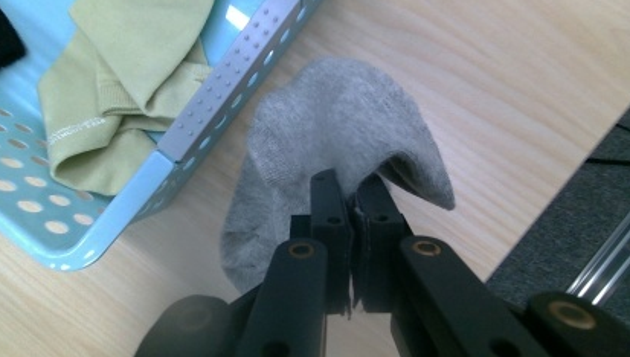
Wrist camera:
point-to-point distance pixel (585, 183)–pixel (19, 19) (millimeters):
1042
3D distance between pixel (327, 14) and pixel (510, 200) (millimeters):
161
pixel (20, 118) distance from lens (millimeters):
197
